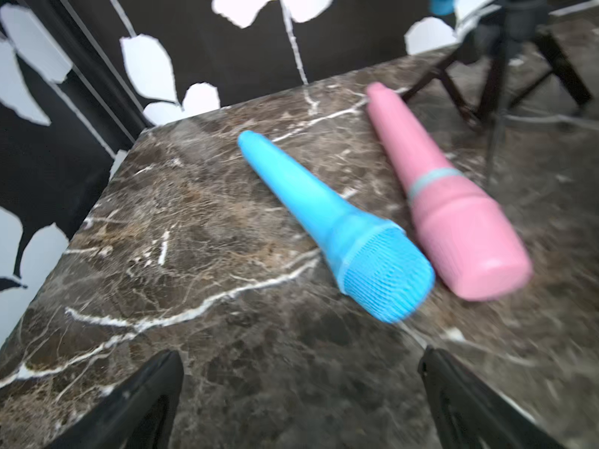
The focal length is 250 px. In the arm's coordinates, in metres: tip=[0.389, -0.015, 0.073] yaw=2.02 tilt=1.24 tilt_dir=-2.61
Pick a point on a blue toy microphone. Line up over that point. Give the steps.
Blue toy microphone: pixel (383, 272)
Spot straight below the gripper: (326, 394)
Gap right in the image: about 0.039 m
Gap up in the image: about 0.041 m
Image right, in the arm's axes = (cos(yaw), sin(yaw)) = (cos(2.02), sin(2.02)) = (-0.434, 0.901)
Image up, in the arm's axes = (-sin(yaw), cos(yaw)) = (-0.901, -0.434)
Move = gap right * image right + gap up * image up = 0.039 * (-0.434, 0.901) + 0.041 * (-0.901, -0.434) = (-0.054, 0.017) m
New position = tip + move = (0.389, -0.015) + (-0.054, 0.017) = (0.335, 0.002) m
Length of the move = sqrt((-0.054)^2 + 0.017^2) = 0.057 m
Lined up before moving (within 0.02 m)? 0.057 >= 0.02, so no
